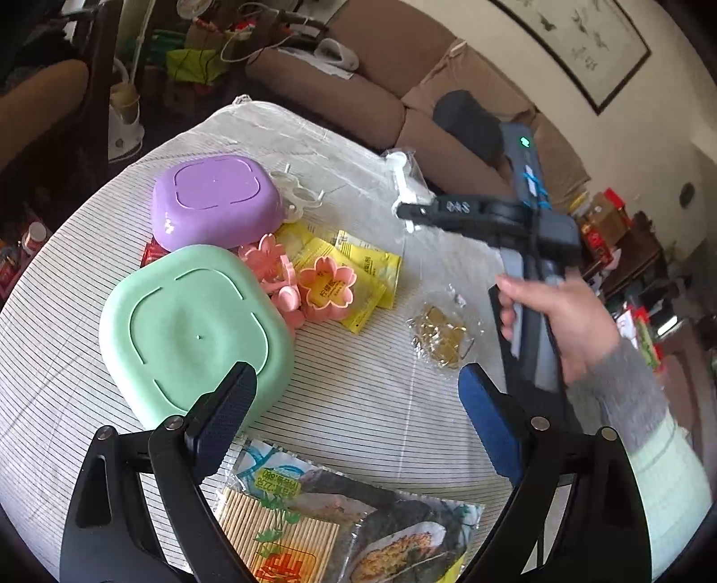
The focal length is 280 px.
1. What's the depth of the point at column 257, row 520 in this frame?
4.7 inches or so.
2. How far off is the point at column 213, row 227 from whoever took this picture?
Around 7.5 inches.
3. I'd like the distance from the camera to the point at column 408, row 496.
It's about 6.9 inches away.
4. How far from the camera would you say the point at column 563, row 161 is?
The point at column 563, row 161 sits about 45.6 inches away.
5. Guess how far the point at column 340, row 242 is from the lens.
Looks like 10.9 inches.
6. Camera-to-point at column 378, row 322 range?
About 10.7 inches.
